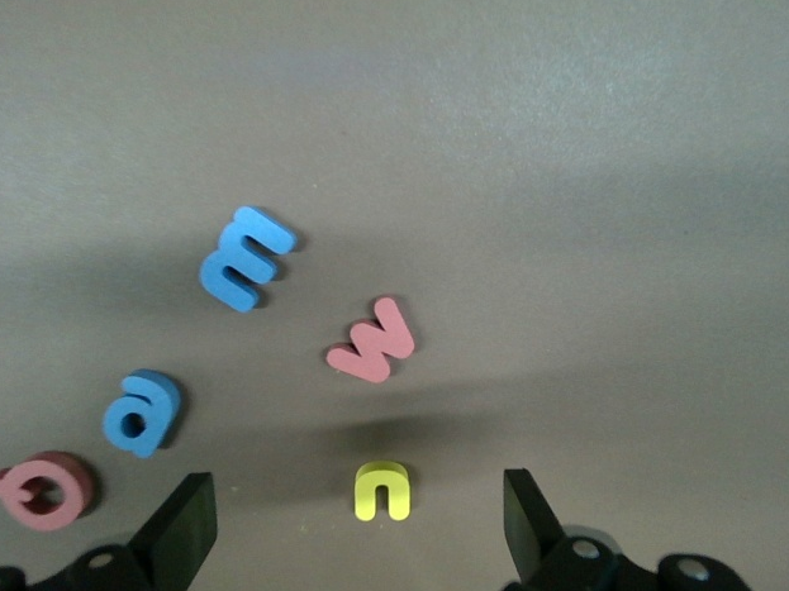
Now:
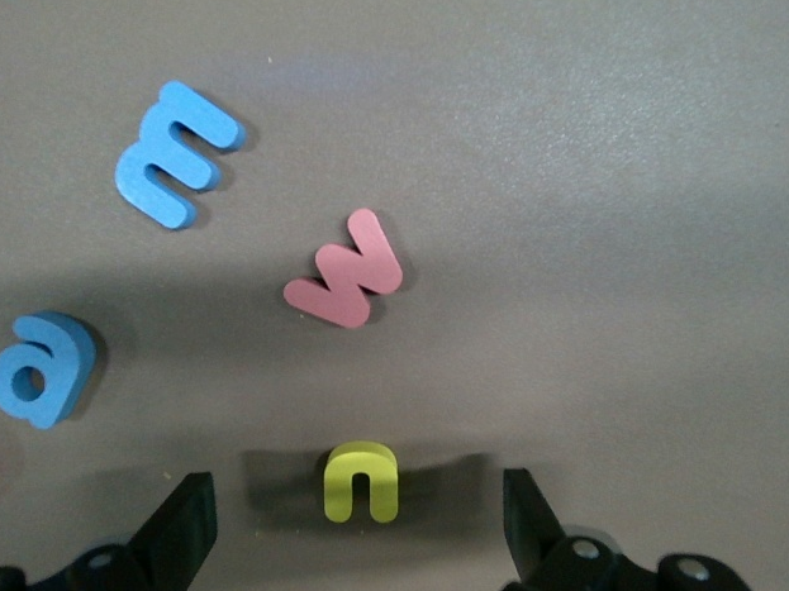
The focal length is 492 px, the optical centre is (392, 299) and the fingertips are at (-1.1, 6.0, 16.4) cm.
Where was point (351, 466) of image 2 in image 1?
[374, 480]
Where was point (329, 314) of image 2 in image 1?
[360, 372]
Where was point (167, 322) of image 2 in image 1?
[238, 377]
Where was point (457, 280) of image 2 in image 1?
[455, 343]
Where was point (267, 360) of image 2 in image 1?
[312, 403]
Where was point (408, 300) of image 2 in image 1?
[419, 358]
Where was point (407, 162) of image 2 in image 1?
[418, 258]
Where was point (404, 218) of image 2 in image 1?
[416, 300]
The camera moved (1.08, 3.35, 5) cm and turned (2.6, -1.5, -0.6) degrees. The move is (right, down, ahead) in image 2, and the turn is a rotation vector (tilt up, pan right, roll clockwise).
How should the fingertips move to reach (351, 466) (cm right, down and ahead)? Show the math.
In image 1: (374, 480)
Lens distortion: small
Without the rotation = (374, 480) rotated by (-2.6, 1.5, 0.6) degrees = (385, 506)
Shift in y = 506 - 466 = 40 px
Pixels from centre = 506 - 299 = 207 px
Depth = (focal length * move down - pixels from centre * move ahead) / shift = (492 * 3.35 - 207 * 5) / 40 = (1648.2 - 1035) / 40 = 613.2 / 40 = 15.3 cm
Right of the camera = (x - centre x) * depth / focal length = (351 - 392) * 15.3 / 492 = -1.3 cm
Down from the camera = (y - centre y) * depth / focal length = (466 - 299) * 15.3 / 492 = 5.2 cm
Offset = (right, down, depth) - fingertips = (-1.3, 5.2, 15.3) - (-1.1, 6.0, 16.4) = (-0.2, -0.8, -1.1) cm
Between the fingers? yes
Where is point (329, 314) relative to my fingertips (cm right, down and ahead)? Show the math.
In image 1: (360, 372)
Lens distortion: small
Without the rotation = (360, 372) rotated by (-2.6, 1.5, 0.6) degrees = (372, 395)
Shift in y = 395 - 314 = 81 px
Pixels from centre = 395 - 299 = 96 px
Depth = (focal length * move down - pixels from centre * move ahead) / shift = (492 * 3.35 - 96 * 5) / 81 = (1648.2 - 480) / 81 = 1168.2 / 81 = 14.4 cm
Right of the camera = (x - centre x) * depth / focal length = (329 - 392) * 14.4 / 492 = -1.8 cm
Down from the camera = (y - centre y) * depth / focal length = (314 - 299) * 14.4 / 492 = 0.4 cm
Offset = (right, down, depth) - fingertips = (-1.8, 0.4, 14.4) - (-1.1, 6.0, 16.4) = (-0.7, -5.6, -2.0) cm
Between the fingers? no
